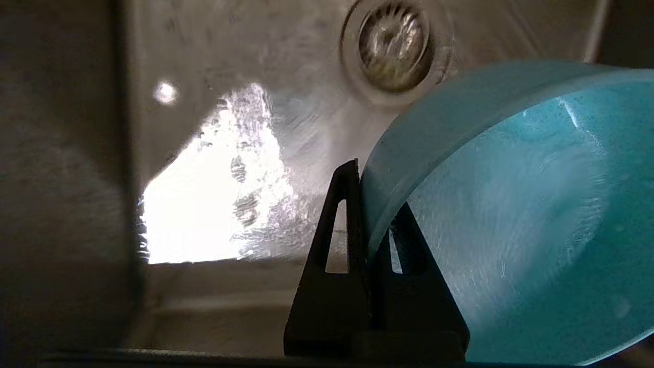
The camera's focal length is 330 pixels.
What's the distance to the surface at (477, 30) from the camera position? Roughly 13.2 in
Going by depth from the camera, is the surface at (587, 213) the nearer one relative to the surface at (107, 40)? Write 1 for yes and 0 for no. 1
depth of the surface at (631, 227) Roughly 5.9 in
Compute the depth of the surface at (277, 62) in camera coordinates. Roughly 11.6 in
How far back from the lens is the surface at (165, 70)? Roughly 10.8 in
